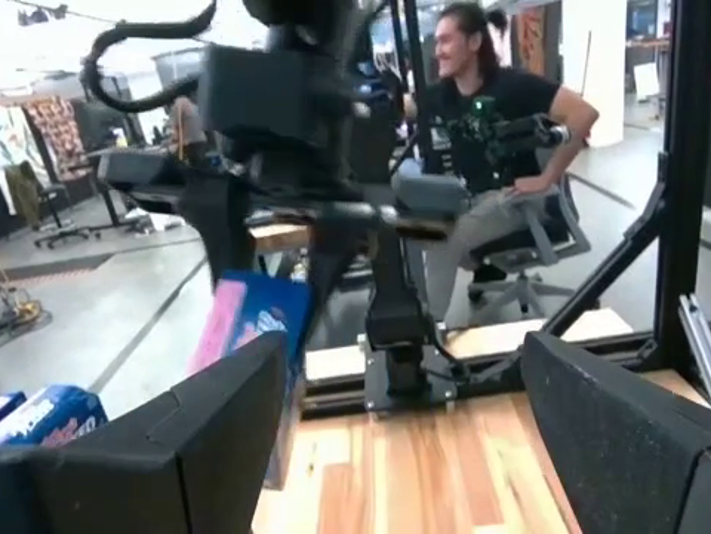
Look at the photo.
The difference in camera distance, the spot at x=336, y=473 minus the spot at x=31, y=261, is -4.6 m.
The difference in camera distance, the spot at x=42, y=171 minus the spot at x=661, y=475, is 4.7 m.
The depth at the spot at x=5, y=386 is 2.8 m.
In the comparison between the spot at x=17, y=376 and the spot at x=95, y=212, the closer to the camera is the spot at x=17, y=376.
